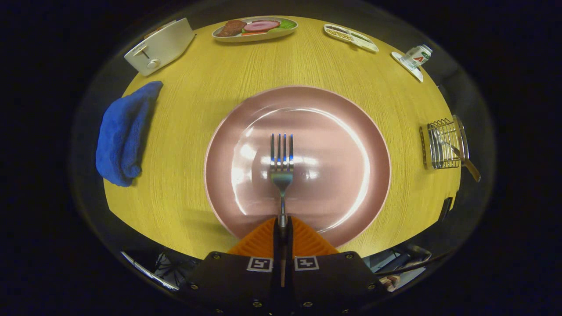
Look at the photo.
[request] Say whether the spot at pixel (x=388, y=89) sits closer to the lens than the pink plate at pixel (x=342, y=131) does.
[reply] No
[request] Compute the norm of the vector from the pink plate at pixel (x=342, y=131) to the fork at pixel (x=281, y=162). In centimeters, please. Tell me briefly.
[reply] Around 8.2 centimeters, point to point.
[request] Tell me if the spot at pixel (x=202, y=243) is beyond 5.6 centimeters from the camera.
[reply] Yes
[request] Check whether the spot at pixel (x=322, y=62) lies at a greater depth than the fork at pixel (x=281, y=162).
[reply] Yes
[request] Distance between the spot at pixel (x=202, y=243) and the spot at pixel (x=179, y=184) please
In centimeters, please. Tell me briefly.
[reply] About 9.2 centimeters.
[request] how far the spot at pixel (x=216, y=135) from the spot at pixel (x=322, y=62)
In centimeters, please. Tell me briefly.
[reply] I get 21.6 centimeters.
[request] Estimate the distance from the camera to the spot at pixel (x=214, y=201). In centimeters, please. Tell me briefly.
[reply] Depth: 12.8 centimeters.
